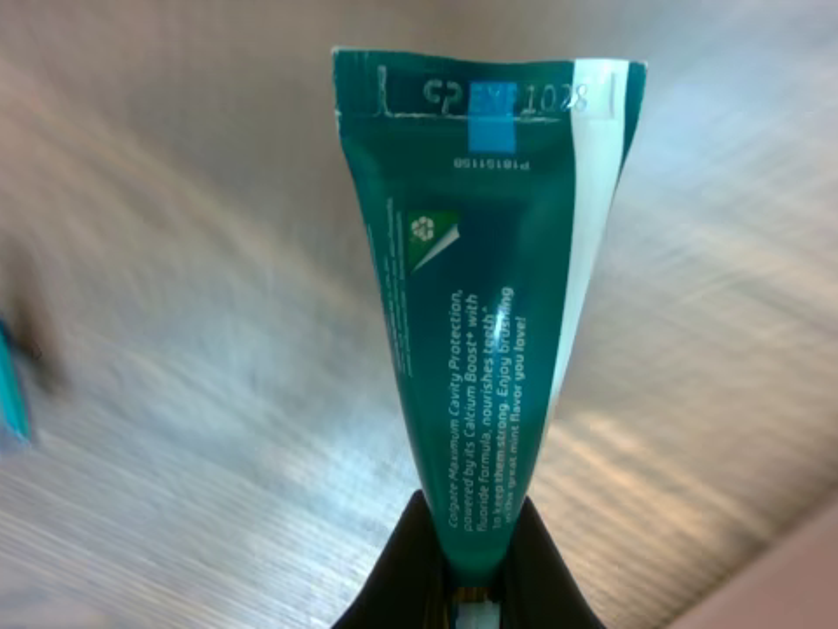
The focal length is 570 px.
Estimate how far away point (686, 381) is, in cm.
17.5
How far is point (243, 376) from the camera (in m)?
0.17
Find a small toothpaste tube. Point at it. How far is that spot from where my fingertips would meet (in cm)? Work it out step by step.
Where the fingertips would meet: at (474, 517), depth: about 9.5 cm
Small toothpaste tube: at (487, 142), depth: about 6.4 cm
Ahead = object depth - fingertip depth = 6.4 - 9.5 = -3.1 cm
Right of the fingertips: about 0.2 cm
Down from the fingertips: about -5.3 cm
Distance = sqrt(ahead^2 + right^2 + down^2) = sqrt((-3.1)^2 + 0.2^2 + (-5.3)^2) = 6.1 cm
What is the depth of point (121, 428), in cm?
17.9
